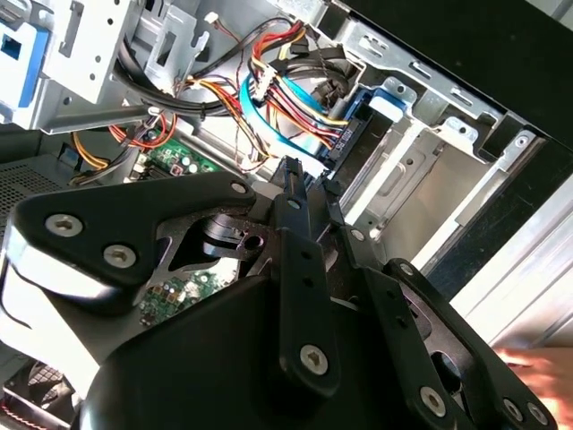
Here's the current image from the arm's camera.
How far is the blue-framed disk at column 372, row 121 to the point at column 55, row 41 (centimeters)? 17.5
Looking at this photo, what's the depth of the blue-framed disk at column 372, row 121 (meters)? 0.184
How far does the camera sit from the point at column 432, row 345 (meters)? 0.103
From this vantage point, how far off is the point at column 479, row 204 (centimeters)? 17.2
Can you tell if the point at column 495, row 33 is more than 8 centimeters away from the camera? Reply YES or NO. YES
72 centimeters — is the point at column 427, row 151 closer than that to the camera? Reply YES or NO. YES
